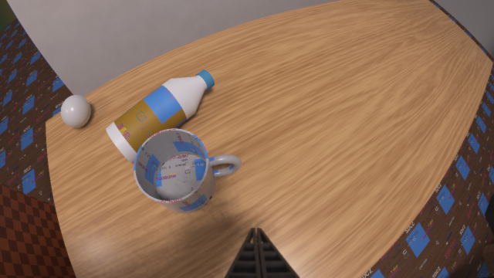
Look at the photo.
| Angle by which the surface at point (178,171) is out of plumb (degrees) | 90 |
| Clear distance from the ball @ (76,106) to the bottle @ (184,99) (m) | 0.08 |
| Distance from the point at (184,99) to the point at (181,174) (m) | 0.10 |
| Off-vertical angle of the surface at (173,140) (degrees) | 0 |
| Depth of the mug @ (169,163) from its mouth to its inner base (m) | 0.07 |
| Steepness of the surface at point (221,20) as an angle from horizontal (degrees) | 90 |
